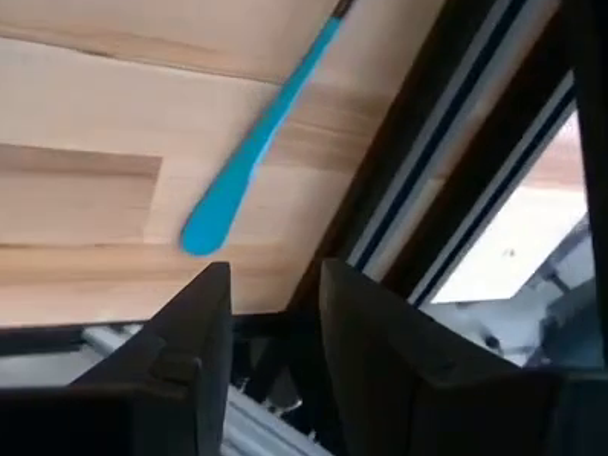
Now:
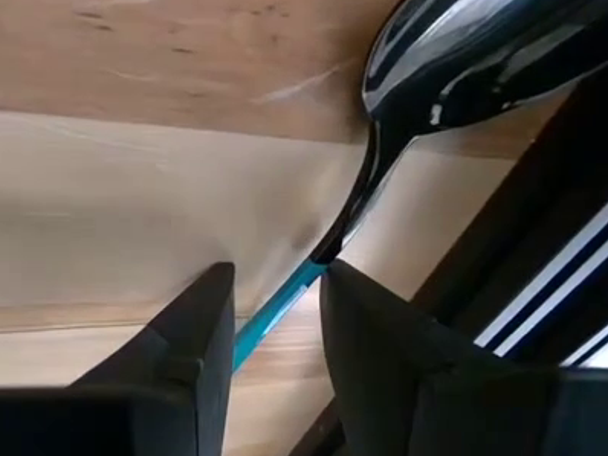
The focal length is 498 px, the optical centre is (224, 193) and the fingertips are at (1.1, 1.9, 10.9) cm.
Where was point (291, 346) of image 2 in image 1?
[317, 123]
